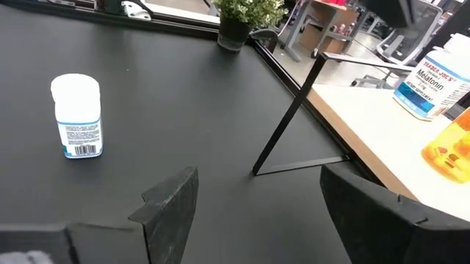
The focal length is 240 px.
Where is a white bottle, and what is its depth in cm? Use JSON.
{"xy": [74, 87], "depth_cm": 22.5}
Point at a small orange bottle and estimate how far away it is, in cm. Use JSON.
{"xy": [446, 152], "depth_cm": 19.1}
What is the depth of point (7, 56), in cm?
34.6
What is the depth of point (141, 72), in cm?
42.2
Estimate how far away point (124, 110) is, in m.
0.34
